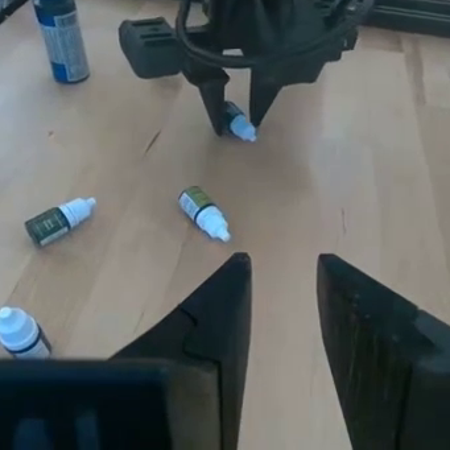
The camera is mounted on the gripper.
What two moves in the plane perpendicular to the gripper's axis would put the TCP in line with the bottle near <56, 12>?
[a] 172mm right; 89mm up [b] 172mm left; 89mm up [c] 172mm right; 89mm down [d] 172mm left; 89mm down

[b] 172mm left; 89mm up

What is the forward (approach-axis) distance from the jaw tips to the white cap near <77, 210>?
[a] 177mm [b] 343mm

[a] 177mm

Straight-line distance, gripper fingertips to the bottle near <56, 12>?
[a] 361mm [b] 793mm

[a] 361mm

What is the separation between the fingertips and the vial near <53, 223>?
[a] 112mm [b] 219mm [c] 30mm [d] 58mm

[b] 219mm

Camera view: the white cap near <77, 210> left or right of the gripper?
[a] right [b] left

[b] left

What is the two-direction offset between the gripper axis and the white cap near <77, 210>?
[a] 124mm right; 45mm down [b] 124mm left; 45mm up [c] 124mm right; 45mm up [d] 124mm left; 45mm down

[d] 124mm left; 45mm down

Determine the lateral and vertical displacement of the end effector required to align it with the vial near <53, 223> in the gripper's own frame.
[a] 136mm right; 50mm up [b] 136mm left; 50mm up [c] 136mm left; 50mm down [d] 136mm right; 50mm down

[c] 136mm left; 50mm down

